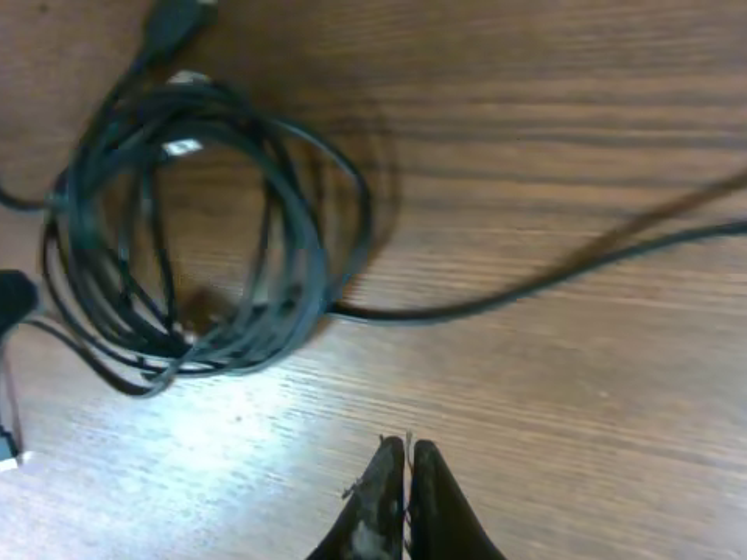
Sideways distance, fingertips to the coil at pixel (115, 288)? Answer in metres.

0.129 m to the left.

Robot self-check: advance 0.076 m in gripper direction; still short of the coil at pixel (115, 288)? Answer yes or no.

Yes.

